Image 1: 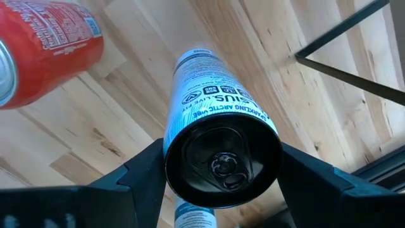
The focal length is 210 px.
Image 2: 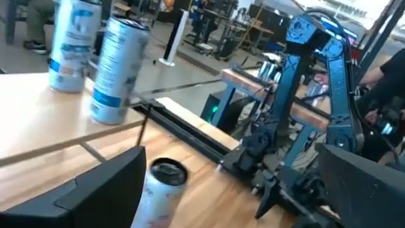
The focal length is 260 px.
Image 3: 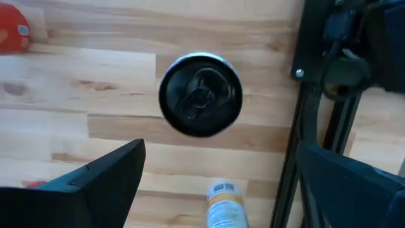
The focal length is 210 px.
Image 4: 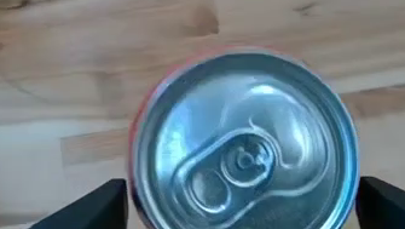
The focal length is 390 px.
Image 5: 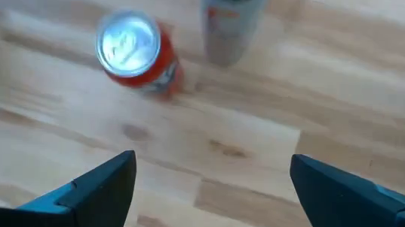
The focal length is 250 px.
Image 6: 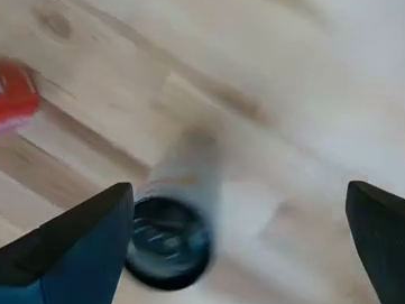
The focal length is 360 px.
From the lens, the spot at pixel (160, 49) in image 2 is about 478.8 cm away.
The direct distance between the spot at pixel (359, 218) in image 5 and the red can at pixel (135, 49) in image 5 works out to 18.2 cm.
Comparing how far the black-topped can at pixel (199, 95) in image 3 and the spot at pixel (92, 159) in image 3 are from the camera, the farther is the spot at pixel (92, 159) in image 3.
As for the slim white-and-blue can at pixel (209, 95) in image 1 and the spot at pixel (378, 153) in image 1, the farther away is the spot at pixel (378, 153) in image 1.
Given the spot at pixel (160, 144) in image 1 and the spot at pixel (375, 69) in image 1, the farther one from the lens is the spot at pixel (375, 69) in image 1.
